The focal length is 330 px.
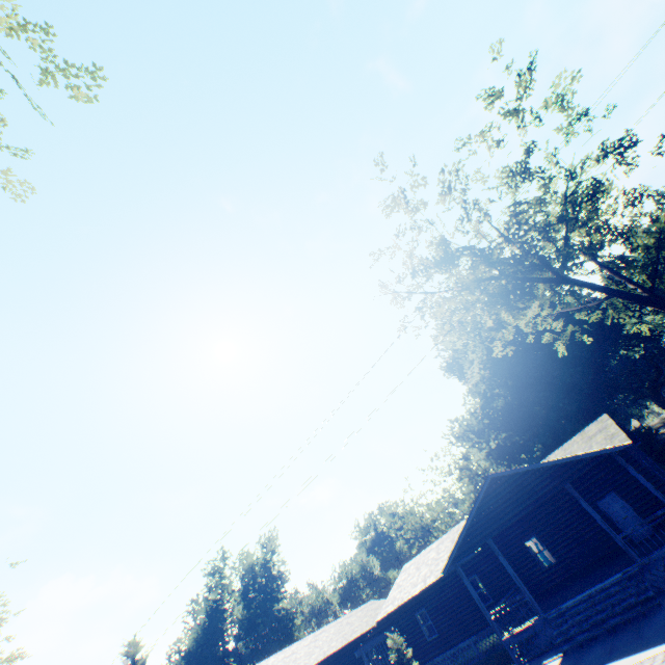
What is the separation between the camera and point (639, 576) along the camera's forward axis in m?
13.3

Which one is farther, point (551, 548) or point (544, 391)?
point (544, 391)

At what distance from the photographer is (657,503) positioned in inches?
670

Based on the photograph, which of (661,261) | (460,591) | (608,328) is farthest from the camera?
(661,261)

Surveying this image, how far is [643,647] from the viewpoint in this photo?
1040 centimetres

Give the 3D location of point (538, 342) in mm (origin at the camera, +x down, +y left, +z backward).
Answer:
(1198, -25026, -40344)

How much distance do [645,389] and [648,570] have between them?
237ft

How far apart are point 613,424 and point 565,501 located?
5.68 m

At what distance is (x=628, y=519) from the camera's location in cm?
1769

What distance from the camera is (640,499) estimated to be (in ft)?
57.3

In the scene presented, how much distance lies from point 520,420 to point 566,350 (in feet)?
39.8

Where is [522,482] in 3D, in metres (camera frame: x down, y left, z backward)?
(7.68, -9.70, -17.02)

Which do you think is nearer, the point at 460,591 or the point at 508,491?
the point at 508,491

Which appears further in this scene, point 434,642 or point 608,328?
point 608,328

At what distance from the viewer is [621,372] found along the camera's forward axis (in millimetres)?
66000

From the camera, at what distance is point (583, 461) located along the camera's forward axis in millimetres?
15523

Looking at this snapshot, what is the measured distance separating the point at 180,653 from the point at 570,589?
260ft

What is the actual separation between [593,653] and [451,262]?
1644 cm

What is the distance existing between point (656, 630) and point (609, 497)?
29.0 ft

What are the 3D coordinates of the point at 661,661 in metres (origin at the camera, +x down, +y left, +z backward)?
(9.04, -9.04, -9.14)

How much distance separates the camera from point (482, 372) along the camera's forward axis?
122ft

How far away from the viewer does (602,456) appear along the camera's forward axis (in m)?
15.1

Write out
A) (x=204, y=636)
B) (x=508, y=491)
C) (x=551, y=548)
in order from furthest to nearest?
1. (x=204, y=636)
2. (x=551, y=548)
3. (x=508, y=491)
